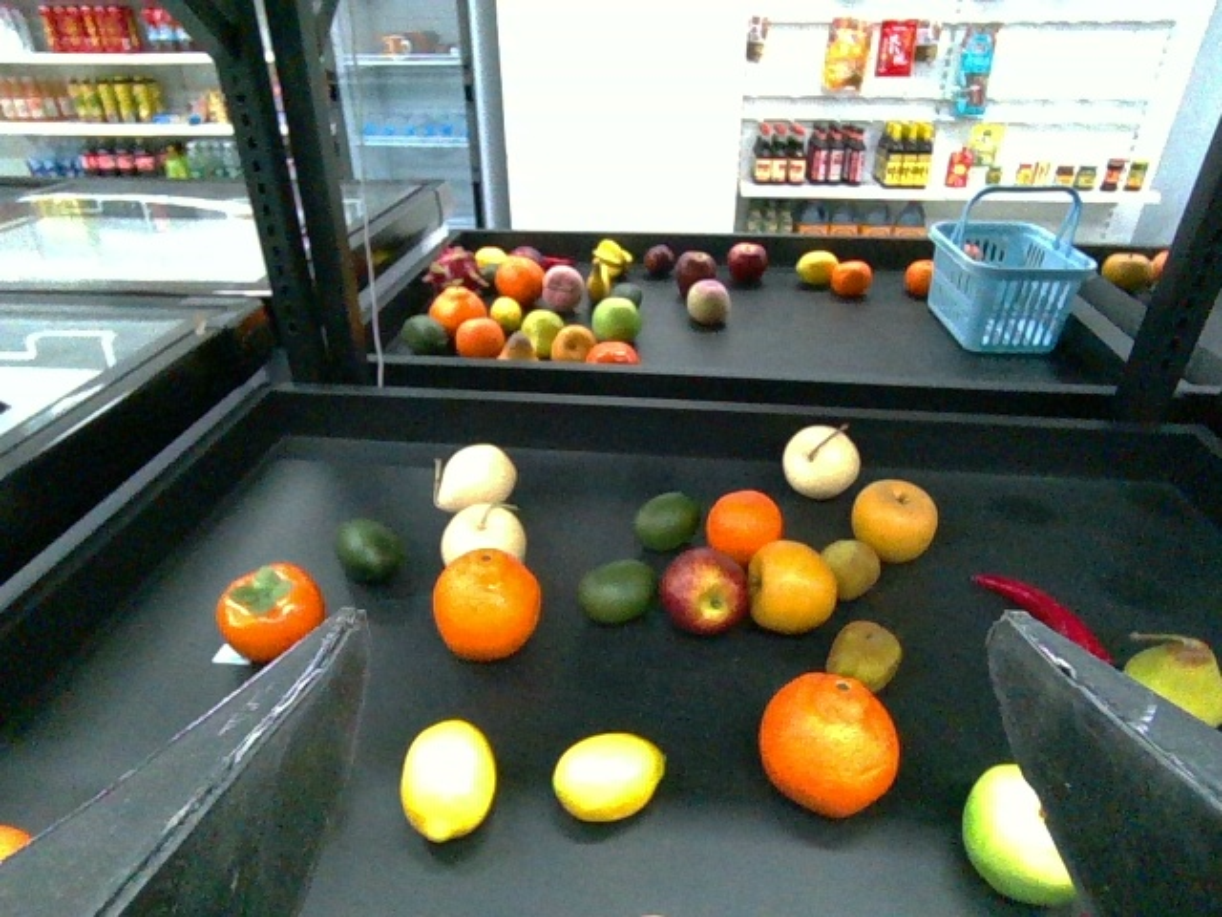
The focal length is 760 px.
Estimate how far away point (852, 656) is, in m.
0.657
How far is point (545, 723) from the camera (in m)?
0.633
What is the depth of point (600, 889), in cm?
51.4
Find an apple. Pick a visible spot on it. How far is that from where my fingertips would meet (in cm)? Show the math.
Where the fingertips would meet: at (671, 638), depth ≈ 10.0 cm
Apple: at (705, 587), depth ≈ 70.2 cm
Ahead = object depth − fingertip depth = 70.2 − 10.0 = 60.2 cm
Right of the fingertips ≈ 7.9 cm
Down from the fingertips ≈ 8.8 cm
Distance = √(ahead² + right² + down²) = √(60.2² + 7.9² + 8.8²) = 61.4 cm
